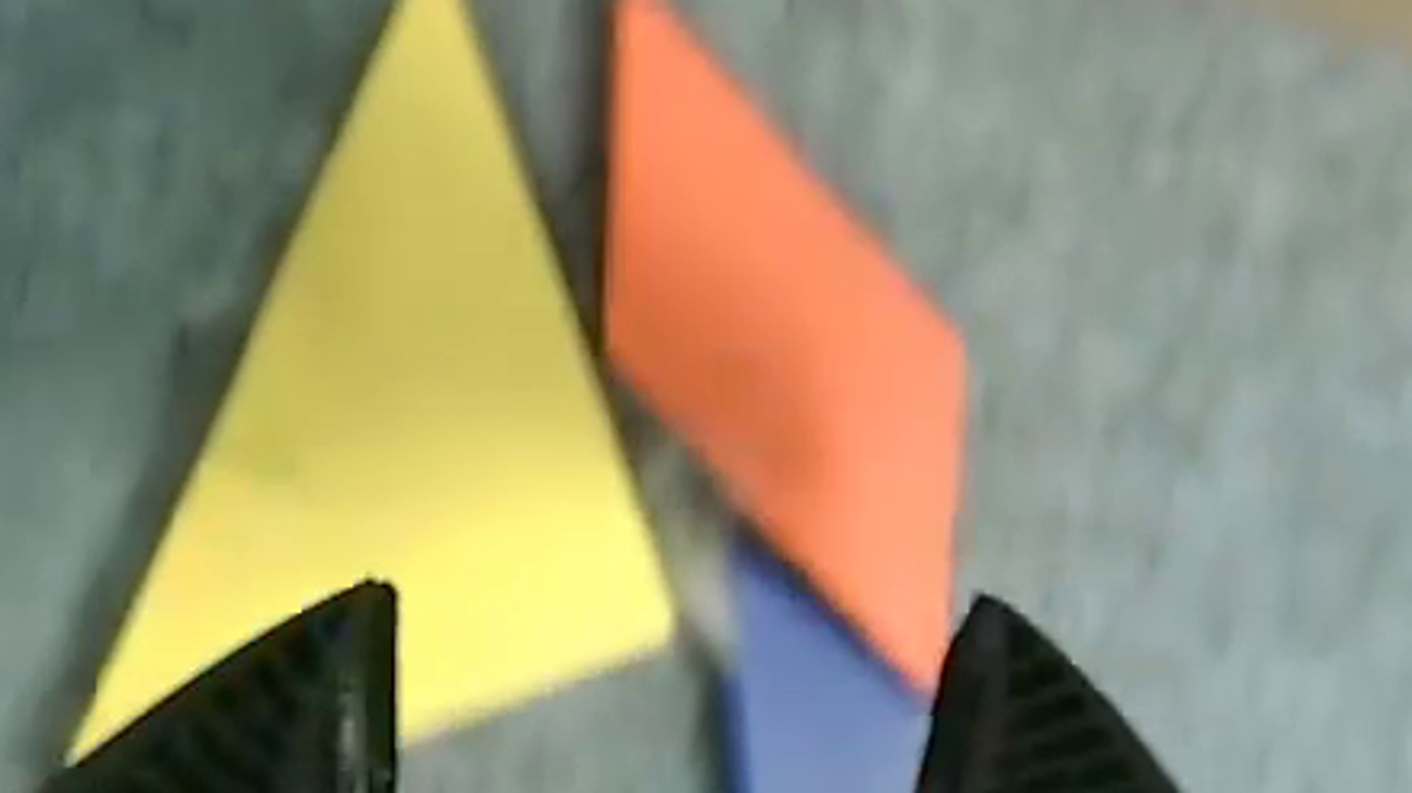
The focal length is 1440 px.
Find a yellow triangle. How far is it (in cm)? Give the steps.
Pixel: (415, 438)
Endpoints: (249, 344), (640, 514)
Size in the image = sqrt((640 - 249)**2 + (514 - 344)**2) = 426 px
Actual size ~ 4.4 cm
Depth = focal length * actual size / size in the image = 1440 * 4.4 / 426 = 14.9 cm
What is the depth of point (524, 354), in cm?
14.8
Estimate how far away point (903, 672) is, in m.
0.149
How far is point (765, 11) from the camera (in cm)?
14.7
